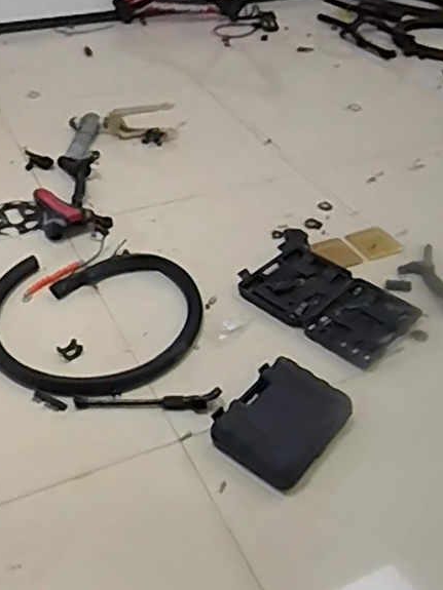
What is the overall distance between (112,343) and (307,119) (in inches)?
50.56

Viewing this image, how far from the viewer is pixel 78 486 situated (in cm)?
118.0

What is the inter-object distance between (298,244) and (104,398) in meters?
0.671

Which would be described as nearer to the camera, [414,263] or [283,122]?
[414,263]

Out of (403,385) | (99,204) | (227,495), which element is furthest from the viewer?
(99,204)

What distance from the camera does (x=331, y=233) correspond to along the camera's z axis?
179.8 cm

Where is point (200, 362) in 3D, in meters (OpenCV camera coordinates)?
(-0.045, 0.145, 1.399)

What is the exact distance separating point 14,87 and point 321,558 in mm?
2060

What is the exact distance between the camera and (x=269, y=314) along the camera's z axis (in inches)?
60.00

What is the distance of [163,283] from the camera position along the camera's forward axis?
1580 millimetres

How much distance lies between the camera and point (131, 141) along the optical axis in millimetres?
2109

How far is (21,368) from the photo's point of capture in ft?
4.528

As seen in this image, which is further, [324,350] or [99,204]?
[99,204]

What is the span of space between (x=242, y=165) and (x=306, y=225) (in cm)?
35.0

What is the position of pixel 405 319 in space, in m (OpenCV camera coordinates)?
(0.425, 0.057, 1.537)

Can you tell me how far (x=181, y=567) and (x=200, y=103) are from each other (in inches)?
69.62

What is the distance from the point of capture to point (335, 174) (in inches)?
79.83

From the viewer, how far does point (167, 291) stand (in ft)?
5.099

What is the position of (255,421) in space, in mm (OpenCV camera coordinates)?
(63, 237, 1230)

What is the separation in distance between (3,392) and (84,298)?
12.66 inches

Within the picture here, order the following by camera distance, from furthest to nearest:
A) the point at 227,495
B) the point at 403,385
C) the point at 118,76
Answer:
the point at 118,76 > the point at 403,385 > the point at 227,495

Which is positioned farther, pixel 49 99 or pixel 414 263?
pixel 49 99

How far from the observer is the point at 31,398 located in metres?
1.315
